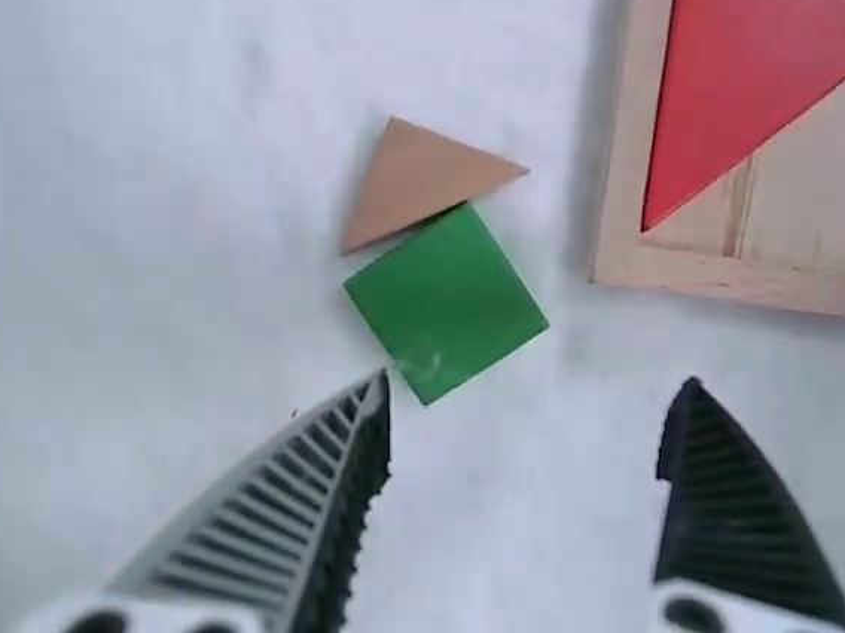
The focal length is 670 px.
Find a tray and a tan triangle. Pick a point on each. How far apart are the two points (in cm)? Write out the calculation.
Tray: pixel (627, 113), depth ≈ 14.7 cm
Tan triangle: pixel (424, 182), depth ≈ 15.0 cm
Offset across the image ≈ 4.7 cm
Depth offset = 15.0 − 14.7 = 0.3 cm
Straight-line distance = √(offset across the image² + depth offset²) = √(4.7² + 0.3²) = 4.7 cm
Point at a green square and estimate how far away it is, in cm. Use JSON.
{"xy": [447, 302], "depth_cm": 15.2}
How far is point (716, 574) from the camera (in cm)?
8.3
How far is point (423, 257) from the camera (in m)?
0.151
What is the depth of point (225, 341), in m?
0.163
